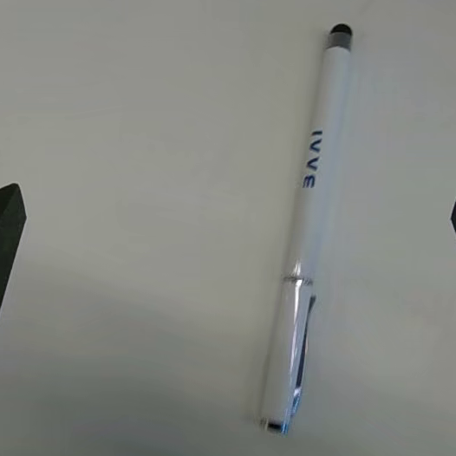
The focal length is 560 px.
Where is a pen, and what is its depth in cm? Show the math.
Pixel: (314, 214)
Edges: (273, 430), (341, 23)
Size in the image = √((341 - 273)² + (430 - 23)²) = 413 px
Real size ≈ 18.4 cm
Depth = focal length × real size / size in the image = 560 × 18.4 / 413 = 24.9 cm
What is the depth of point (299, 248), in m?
0.24
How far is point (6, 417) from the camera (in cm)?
23.5
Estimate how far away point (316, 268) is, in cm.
24.2
